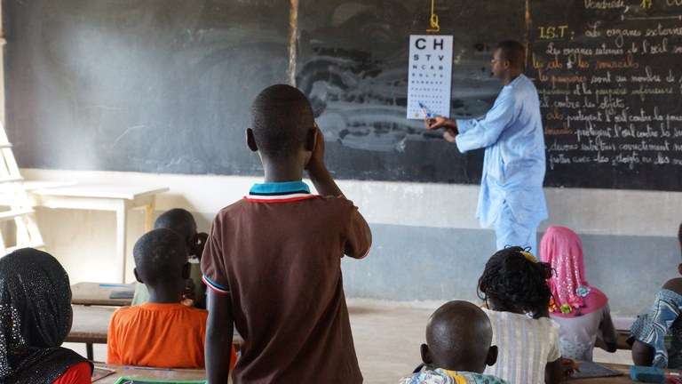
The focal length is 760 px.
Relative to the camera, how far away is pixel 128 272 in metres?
5.30

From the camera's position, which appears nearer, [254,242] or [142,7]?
[254,242]

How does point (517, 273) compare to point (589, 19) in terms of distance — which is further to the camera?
point (589, 19)

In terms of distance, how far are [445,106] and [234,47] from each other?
58.3 inches

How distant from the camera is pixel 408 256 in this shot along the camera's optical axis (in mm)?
5125

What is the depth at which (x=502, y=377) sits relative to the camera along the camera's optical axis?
1.99 meters

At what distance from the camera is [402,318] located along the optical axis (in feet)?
15.9

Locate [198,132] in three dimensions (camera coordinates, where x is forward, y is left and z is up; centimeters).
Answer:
(527, 99, 41)

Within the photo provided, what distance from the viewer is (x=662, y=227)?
4.82 m

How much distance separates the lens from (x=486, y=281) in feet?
6.96

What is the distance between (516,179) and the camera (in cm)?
445

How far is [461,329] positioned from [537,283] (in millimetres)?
582

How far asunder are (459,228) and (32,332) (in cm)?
389

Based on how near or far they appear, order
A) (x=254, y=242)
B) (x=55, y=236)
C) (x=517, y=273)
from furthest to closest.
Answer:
(x=55, y=236)
(x=517, y=273)
(x=254, y=242)

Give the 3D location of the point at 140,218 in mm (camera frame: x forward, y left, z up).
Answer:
(5395, 1422, -186)

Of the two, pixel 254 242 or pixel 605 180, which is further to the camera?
pixel 605 180

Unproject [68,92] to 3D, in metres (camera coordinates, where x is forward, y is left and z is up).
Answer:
(5.40, 1.93, 0.70)

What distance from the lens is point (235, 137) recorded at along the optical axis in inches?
205

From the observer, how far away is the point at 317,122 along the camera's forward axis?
5156 mm

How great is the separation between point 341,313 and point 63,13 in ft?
14.7

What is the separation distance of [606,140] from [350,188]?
66.2 inches

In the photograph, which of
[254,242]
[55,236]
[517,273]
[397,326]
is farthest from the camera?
[55,236]

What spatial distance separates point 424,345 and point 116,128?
420 centimetres
